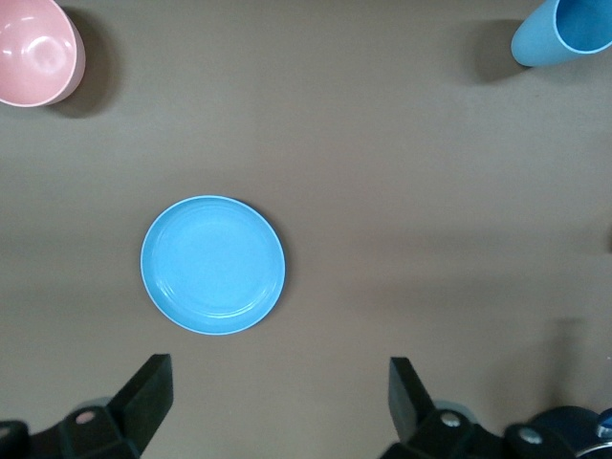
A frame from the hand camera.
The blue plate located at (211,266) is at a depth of 0.526 m.
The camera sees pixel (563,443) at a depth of 0.096 m.
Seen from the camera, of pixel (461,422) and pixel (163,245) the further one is pixel (163,245).
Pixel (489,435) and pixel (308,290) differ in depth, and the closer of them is pixel (489,435).
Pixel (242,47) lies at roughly 0.475 m from the camera.
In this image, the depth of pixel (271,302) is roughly 0.520 m.
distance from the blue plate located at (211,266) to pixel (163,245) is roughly 0.073 m
